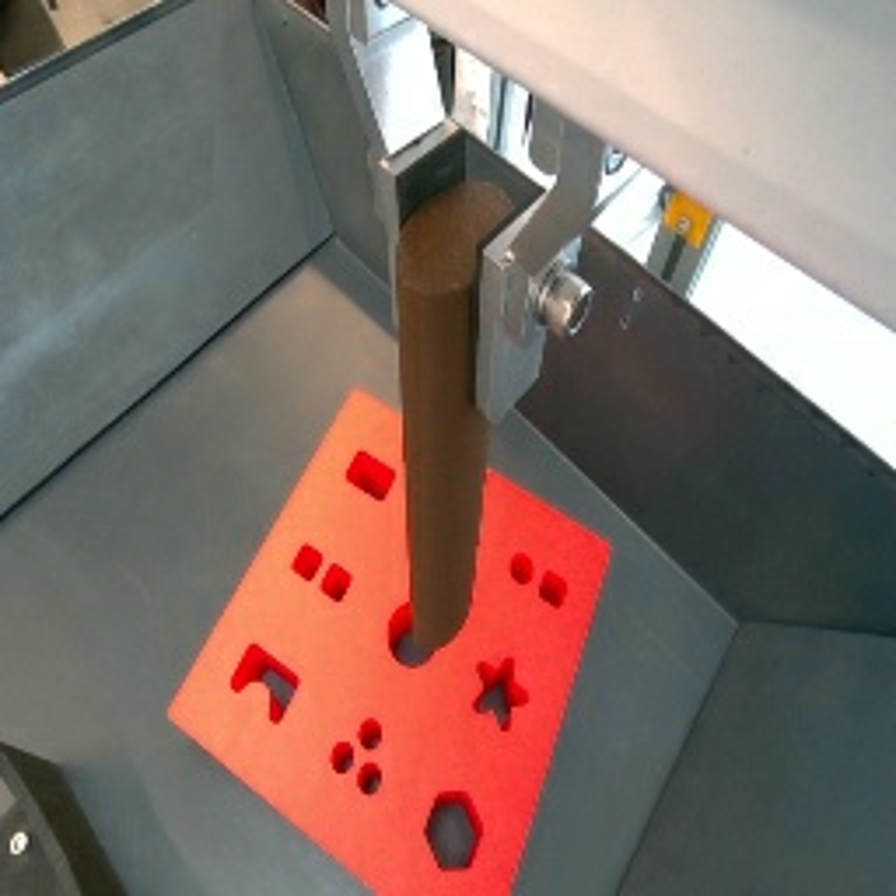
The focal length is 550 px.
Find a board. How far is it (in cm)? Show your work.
Location: (386, 614)
Edge pixels: (250, 570), (552, 746)
Apparent span = sqrt((552 - 250)**2 + (746 - 570)**2) = 350 px
Physical span ~ 22.8 cm
Depth = focal length * physical span / apparent span = 550 * 22.8 / 350 = 35.8 cm
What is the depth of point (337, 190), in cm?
57.2
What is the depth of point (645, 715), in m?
0.412
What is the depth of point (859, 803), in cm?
31.5
